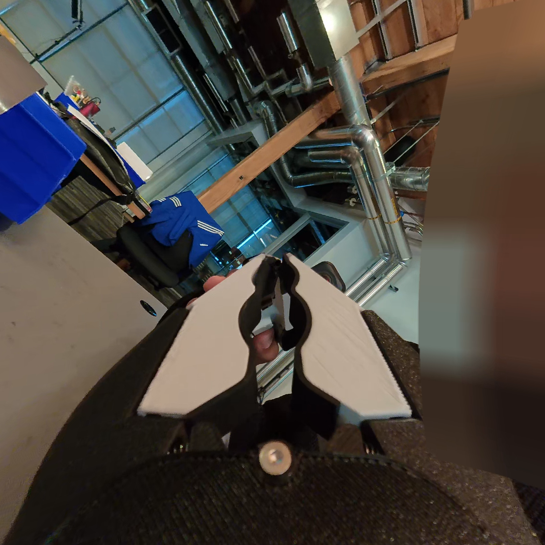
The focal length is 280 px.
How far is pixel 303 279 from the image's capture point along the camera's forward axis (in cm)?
11.1

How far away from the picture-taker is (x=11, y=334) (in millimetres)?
190

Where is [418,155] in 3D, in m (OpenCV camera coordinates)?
(1.616, -1.268, 3.032)

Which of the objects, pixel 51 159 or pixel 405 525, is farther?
pixel 51 159

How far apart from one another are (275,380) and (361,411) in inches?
122.26

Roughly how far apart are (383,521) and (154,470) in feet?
0.131

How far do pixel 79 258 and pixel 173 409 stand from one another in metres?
0.388

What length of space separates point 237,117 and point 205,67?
0.836 m

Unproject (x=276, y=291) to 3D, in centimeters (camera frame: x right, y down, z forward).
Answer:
(0.4, 1.3, 17.3)

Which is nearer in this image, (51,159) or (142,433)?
(142,433)

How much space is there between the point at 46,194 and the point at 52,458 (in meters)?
0.264

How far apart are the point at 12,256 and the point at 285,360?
310.3 centimetres

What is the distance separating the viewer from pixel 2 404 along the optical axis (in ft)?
0.489

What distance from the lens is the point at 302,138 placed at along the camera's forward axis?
3.140 meters

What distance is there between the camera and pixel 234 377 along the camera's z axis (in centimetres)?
7.1

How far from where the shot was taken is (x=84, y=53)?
5200 millimetres

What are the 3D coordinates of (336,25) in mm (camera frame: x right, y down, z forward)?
(502, -1876, 2176)

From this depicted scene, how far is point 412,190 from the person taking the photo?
256.3 cm

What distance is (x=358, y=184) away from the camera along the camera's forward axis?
286.0cm

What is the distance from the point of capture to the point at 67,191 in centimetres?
349.6
